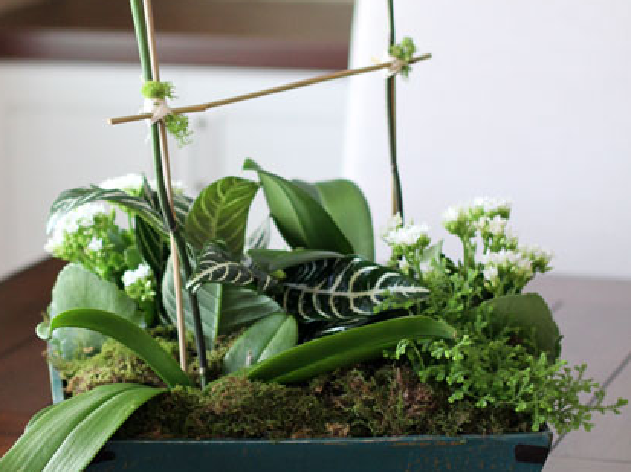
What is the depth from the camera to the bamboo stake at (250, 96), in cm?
195.0
